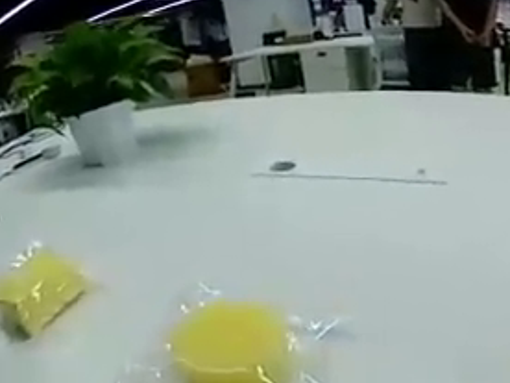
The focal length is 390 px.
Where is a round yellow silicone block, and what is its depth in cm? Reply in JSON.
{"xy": [231, 354], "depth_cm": 23.3}
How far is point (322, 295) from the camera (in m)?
0.321
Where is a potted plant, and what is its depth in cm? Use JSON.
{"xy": [84, 86], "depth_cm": 72.5}
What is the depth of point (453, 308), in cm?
26.9
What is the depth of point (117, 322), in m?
0.342
